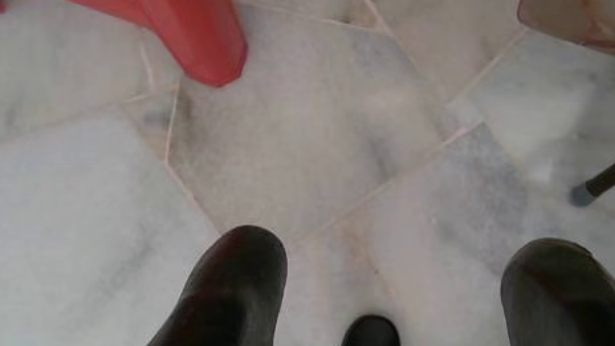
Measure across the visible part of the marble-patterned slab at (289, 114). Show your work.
True size ≈ 30.4 cm
Edges: (192, 188), (390, 40)
Size in pixels = √((390 − 192)² + (188 − 40)²) = 247 px
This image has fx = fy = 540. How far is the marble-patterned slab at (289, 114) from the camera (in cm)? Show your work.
Distance = focal length × true size ÷ size in pixels = 540 × 30.4 ÷ 247 = 66.5 cm
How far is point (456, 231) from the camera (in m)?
0.66
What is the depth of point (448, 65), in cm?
66.5
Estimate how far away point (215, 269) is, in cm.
8.6
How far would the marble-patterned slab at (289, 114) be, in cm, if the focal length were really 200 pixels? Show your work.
Distance = focal length × true size ÷ size in pixels = 200 × 30.4 ÷ 247 = 24.6 cm
